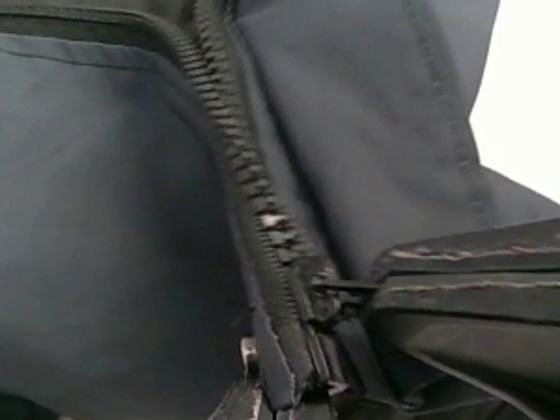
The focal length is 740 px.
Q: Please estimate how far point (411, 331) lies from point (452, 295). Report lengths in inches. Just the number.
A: 0.4
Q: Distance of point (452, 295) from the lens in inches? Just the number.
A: 4.5
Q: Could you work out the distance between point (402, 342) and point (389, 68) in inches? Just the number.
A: 3.0
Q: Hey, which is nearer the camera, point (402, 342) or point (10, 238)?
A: point (402, 342)
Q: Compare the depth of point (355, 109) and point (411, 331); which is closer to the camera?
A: point (411, 331)
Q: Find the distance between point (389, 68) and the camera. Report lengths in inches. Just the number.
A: 6.9
